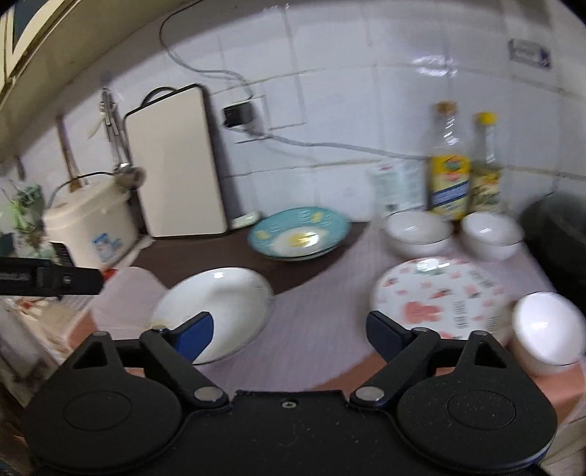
Taking 78 cm as the threshold, is the spot at pixel [478, 275] beyond it from the camera? True or false?
Answer:
False
Judge whether the spot at pixel [64, 149] lies more than 29 cm away from the camera. True or false?
Answer:
True
Which is further into the scene, the spot at pixel [99, 345] or the spot at pixel [321, 23]?
Answer:
The more distant is the spot at pixel [321, 23].
What's the 3D distance the spot at pixel [99, 345] to the spot at pixel [321, 23] (cm)?
Answer:
Around 59.3 cm, point to point.
How far does the spot at pixel [276, 160] lie from the point of view of this shot (cm)?
Answer:
I'd estimate 59.1 cm.
